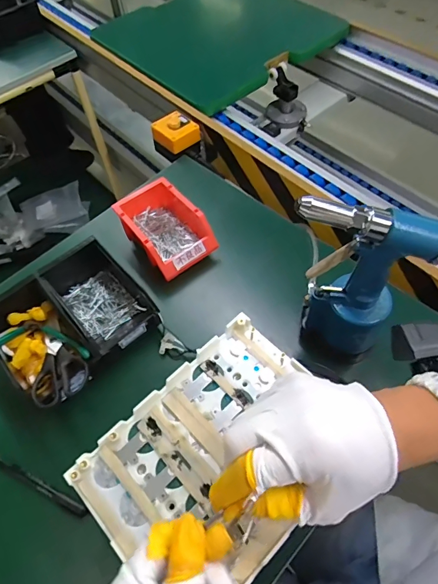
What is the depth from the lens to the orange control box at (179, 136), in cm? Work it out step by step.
Opposite edges: (153, 145), (199, 126)
Physical span across the view ≈ 10.5 cm
Span in the image = sqrt((199 - 153)^2 + (145 - 126)^2) = 50 px
Focal length ≈ 400 px
Depth = focal length * physical span / span in the image = 400 * 10.5 / 50 = 84.0 cm
